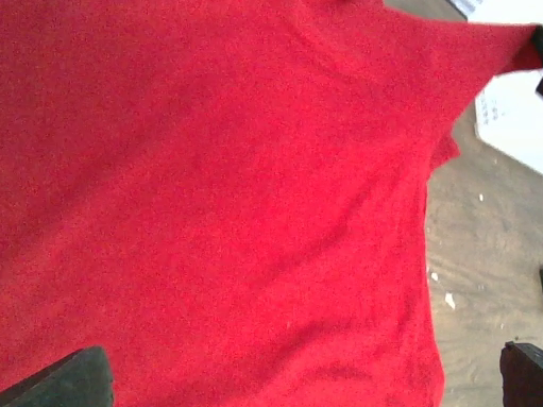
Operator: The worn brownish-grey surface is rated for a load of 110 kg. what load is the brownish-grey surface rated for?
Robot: It's rated for 110 kg.
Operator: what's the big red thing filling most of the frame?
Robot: It's a piece of soft fabric, likely a shirt.
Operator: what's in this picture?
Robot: A large piece of red fabric, likely a garment, lies over a worn brownish-grey surface, with dark gripper tips at the bottom corners and white items at the upper right.
Operator: What's the range from the camera to the shirt at (224, 172)? [centimetres] Use a full sentence.
Robot: From where the picture was taken, the shirt at (224, 172) is about 28.9 centimetres away.
